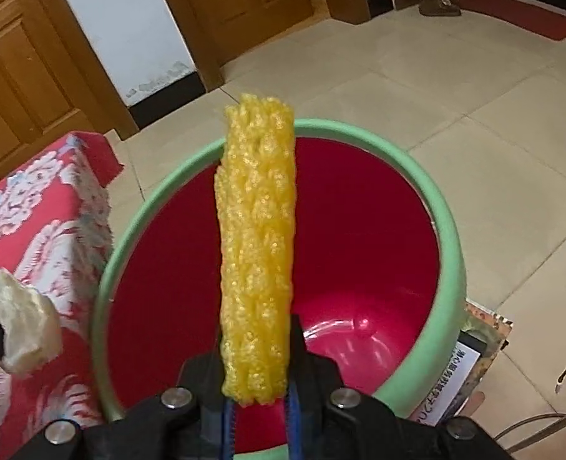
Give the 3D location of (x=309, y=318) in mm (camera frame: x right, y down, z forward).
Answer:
(30, 100, 428)

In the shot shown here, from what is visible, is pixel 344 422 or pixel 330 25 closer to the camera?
pixel 344 422

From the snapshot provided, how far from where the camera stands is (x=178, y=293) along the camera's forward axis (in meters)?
0.327

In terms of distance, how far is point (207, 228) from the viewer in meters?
0.325

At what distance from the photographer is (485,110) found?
1.068m

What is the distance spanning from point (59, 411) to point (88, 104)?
178.9 centimetres

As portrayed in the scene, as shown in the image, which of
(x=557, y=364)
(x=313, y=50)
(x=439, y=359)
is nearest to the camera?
(x=439, y=359)

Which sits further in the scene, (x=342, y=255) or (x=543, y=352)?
(x=543, y=352)

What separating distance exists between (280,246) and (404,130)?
1.125m

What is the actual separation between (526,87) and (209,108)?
4.161ft

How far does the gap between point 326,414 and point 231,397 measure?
0.88 inches

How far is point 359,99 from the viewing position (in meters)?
1.290

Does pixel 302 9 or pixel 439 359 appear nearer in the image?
pixel 439 359

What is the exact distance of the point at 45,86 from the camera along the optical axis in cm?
144.0

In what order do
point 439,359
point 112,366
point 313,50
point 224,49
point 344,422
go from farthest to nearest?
point 224,49, point 313,50, point 112,366, point 439,359, point 344,422

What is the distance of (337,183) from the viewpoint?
0.294 m

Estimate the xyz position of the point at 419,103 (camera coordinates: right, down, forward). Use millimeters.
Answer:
(463, -423, 1187)

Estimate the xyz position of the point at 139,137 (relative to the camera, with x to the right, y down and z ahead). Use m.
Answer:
(-0.627, -0.408, 1.571)

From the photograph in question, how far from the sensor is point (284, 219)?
95 mm

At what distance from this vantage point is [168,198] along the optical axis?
0.979 ft

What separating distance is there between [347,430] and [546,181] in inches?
40.18

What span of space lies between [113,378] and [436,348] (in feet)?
0.599

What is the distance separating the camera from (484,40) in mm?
1385
